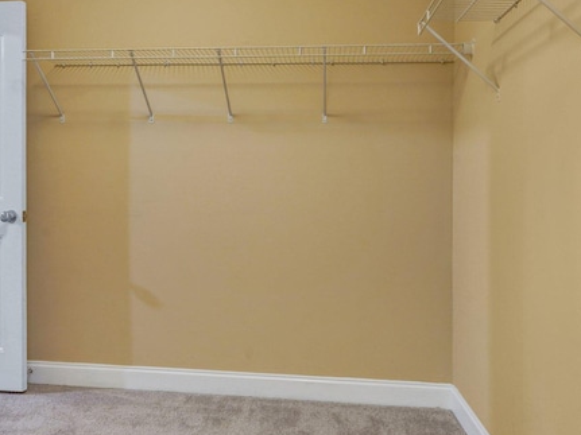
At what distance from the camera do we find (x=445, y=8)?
1.97 m

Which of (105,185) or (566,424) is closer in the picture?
(566,424)

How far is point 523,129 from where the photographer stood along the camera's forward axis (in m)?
1.62

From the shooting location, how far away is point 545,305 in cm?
151

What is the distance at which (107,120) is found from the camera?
2.52m

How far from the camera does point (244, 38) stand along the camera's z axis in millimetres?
2420

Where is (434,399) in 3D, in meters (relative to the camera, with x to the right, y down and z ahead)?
(0.72, 0.91, 2.45)

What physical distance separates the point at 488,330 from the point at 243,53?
175cm

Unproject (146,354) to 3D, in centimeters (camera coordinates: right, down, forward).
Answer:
(-78, 74, 259)

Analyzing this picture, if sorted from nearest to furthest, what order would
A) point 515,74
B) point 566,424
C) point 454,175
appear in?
point 566,424
point 515,74
point 454,175

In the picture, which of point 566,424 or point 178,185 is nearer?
point 566,424

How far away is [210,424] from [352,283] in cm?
95

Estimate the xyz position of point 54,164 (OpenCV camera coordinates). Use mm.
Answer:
(-1289, -289, 2564)

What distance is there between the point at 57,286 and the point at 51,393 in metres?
0.55

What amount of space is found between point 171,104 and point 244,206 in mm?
669

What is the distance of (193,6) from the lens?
243 cm

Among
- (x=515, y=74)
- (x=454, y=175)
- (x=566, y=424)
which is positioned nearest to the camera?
(x=566, y=424)

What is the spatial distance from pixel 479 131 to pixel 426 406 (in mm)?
1389

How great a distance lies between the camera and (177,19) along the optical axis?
2439 mm

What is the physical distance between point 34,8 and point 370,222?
214 cm

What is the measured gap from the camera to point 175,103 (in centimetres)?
248

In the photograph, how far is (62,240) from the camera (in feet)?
8.49

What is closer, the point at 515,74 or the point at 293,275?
the point at 515,74
